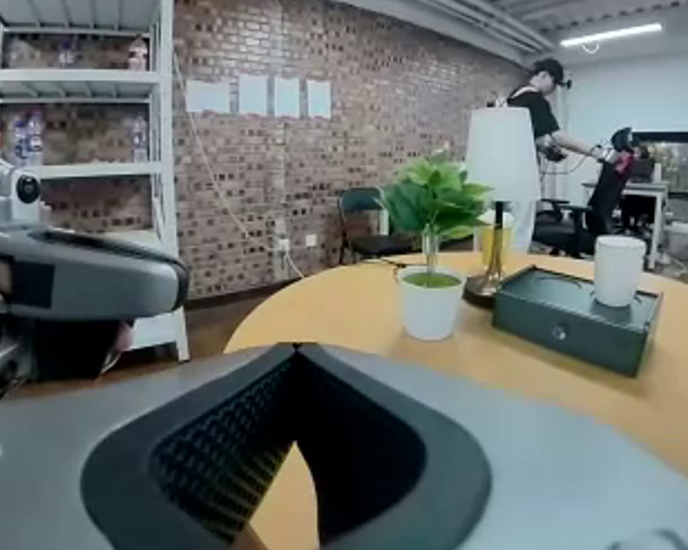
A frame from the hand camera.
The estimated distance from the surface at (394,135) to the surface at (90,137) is 8.2ft.
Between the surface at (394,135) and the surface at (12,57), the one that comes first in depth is the surface at (12,57).
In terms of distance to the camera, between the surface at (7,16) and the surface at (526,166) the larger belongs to the surface at (7,16).
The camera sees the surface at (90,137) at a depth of 5.2ft.
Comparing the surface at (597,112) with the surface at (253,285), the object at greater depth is the surface at (597,112).
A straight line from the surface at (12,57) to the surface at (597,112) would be 20.3ft long.
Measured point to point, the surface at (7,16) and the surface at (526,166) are 8.0ft apart.
